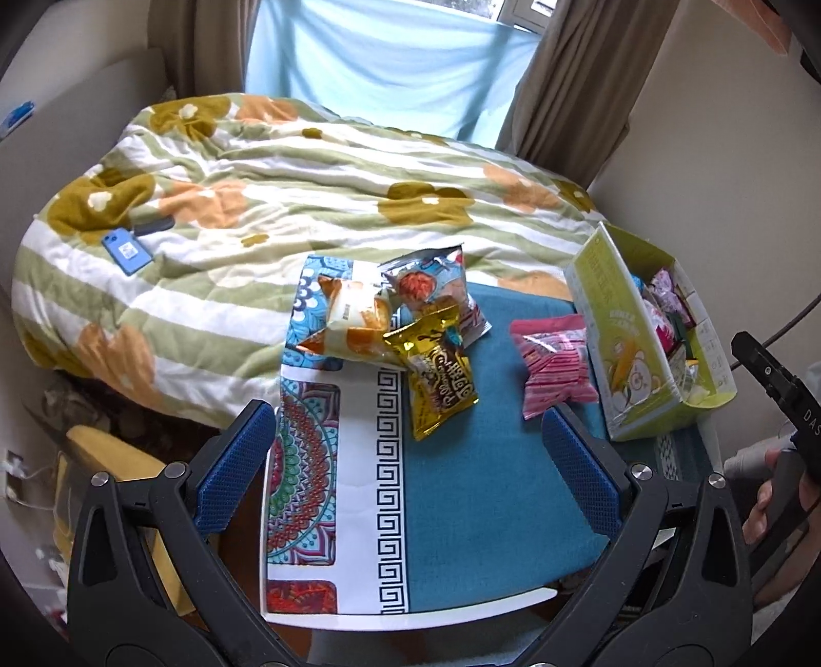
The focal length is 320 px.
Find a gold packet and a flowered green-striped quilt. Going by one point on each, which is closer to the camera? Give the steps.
Gold packet: pixel (429, 346), depth: about 29.9 cm
Flowered green-striped quilt: pixel (263, 183), depth: about 76.1 cm
Comparison: 29.9 < 76.1
Closer to the camera: gold packet
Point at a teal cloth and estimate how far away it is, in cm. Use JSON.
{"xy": [494, 524], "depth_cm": 26.5}
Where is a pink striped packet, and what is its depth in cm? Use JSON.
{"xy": [551, 346], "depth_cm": 34.6}
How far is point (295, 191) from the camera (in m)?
0.767
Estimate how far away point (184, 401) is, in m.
0.474
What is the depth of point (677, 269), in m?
0.457
